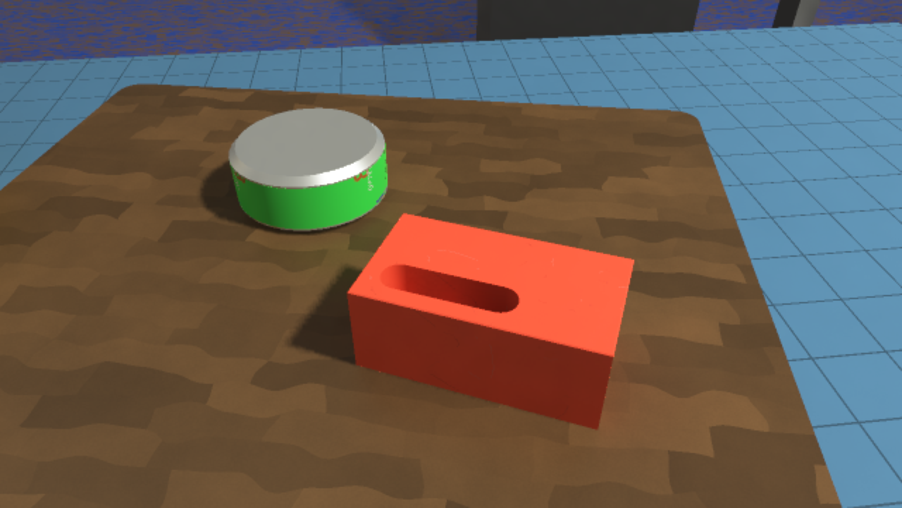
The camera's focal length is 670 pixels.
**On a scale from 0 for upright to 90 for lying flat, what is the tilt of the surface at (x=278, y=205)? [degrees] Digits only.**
0

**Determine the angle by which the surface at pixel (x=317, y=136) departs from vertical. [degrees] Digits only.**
90

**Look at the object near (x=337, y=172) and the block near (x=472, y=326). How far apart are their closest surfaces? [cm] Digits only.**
6

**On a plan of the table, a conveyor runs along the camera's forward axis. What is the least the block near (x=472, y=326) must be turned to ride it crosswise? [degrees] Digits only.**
19

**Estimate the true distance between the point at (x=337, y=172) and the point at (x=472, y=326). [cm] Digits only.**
13

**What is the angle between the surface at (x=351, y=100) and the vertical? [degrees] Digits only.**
89

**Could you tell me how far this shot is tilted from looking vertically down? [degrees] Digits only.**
52

